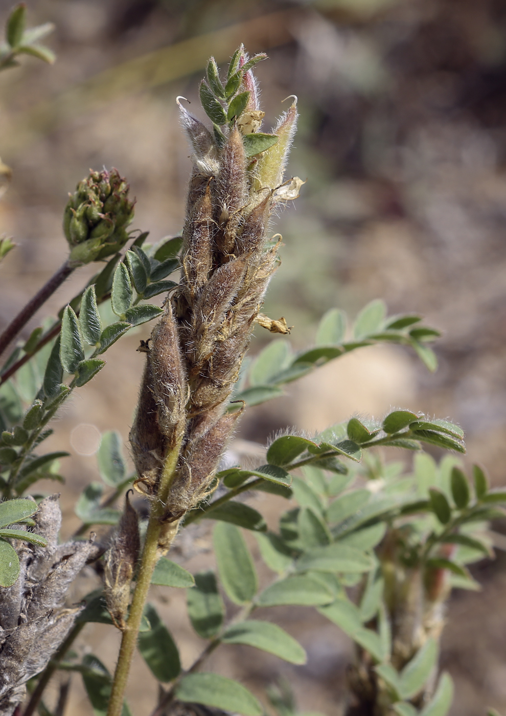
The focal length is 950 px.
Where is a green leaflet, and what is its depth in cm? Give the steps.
Location: (266, 639)
Opposite edges: (228, 627), (305, 653)
Apparent size = √((305 − 228)² + (653 − 627)²) = 81 px
Physical size ≈ 1.3 cm
Distance = focal length × physical size ÷ apparent size = 950 × 1.3 ÷ 81 = 15.2 cm
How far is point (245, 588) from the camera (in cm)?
16.2
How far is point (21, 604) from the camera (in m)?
0.121
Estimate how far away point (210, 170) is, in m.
0.117
